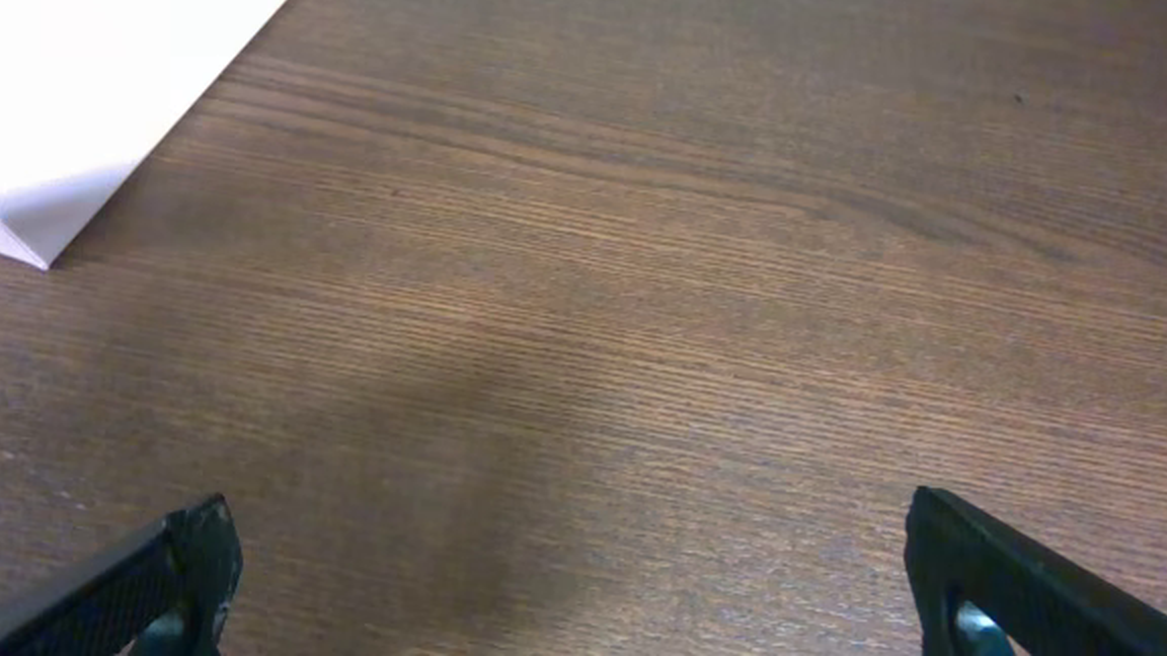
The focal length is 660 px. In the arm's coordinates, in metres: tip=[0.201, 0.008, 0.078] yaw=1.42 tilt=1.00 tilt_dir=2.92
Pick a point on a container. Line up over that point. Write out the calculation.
Container: at (96, 49)
Spot straight below the gripper: (516, 607)
Gap right in the image ≈ -0.135 m
Gap up in the image ≈ 0.144 m
Image right, in the arm's axes = (cos(yaw), sin(yaw)) = (cos(1.42), sin(1.42)) = (0.150, 0.989)
Image up, in the arm's axes = (-sin(yaw), cos(yaw)) = (-0.989, 0.150)
Move = gap right × image right + gap up × image up = -0.135 × (0.150, 0.989) + 0.144 × (-0.989, 0.150) = (-0.163, -0.112) m
New position = tip + move = (0.201, 0.008) + (-0.163, -0.112) = (0.038, -0.104) m
Length of the move = √((-0.163)² + (-0.112)²) = 0.198 m
Lined up already (within 0.02 m)? 0.198 ≥ 0.02, so no
